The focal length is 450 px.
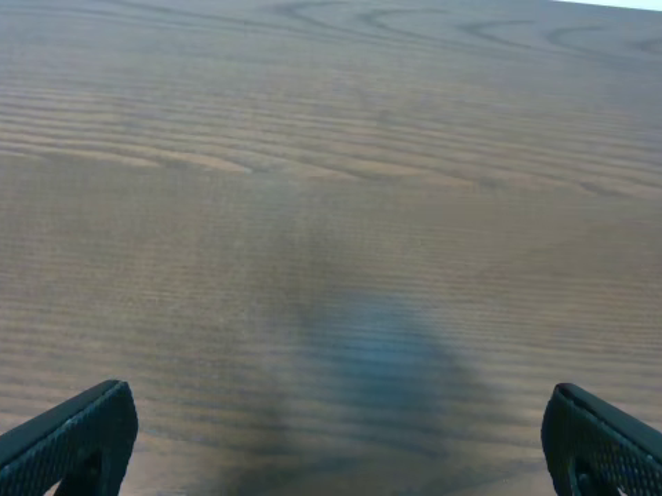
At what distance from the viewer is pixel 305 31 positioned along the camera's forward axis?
1.428ft

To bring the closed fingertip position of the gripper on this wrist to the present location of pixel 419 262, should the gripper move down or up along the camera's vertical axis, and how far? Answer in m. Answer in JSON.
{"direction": "up", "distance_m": 0.025}

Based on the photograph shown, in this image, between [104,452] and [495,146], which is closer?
[104,452]

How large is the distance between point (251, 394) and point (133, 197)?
0.150m

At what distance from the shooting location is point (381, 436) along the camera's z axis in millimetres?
204

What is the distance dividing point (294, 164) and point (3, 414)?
0.696 ft

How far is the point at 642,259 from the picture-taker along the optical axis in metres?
0.287

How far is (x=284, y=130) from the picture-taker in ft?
1.101

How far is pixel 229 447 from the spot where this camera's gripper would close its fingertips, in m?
0.122

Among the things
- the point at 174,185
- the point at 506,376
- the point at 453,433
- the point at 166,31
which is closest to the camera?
the point at 453,433

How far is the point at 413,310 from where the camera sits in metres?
0.247

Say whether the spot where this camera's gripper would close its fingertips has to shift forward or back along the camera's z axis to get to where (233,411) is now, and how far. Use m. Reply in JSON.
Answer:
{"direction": "forward", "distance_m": 0.110}

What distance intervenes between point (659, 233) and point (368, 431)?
25.1cm

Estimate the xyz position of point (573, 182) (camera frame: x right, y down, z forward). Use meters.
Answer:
(0.180, -0.049, 0.330)

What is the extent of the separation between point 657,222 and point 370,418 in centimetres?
25.5

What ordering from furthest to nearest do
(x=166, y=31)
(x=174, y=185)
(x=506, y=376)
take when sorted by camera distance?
(x=166, y=31) → (x=174, y=185) → (x=506, y=376)

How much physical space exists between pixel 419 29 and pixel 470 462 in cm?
41.5

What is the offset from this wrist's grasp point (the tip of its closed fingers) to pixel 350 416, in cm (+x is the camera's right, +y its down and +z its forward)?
(0.9, 4.5, 11.3)

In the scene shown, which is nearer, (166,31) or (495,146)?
(495,146)

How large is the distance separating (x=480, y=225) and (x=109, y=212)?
0.234m

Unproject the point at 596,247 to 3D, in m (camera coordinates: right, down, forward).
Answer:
(0.174, 0.000, 0.291)

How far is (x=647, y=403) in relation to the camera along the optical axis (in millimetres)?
225

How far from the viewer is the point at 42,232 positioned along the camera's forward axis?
0.846 feet

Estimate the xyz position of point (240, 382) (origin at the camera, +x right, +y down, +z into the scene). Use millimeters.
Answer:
(-43, 64, 214)

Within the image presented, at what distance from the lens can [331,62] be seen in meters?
0.403

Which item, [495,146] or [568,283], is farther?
[495,146]

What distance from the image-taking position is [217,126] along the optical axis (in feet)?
1.088
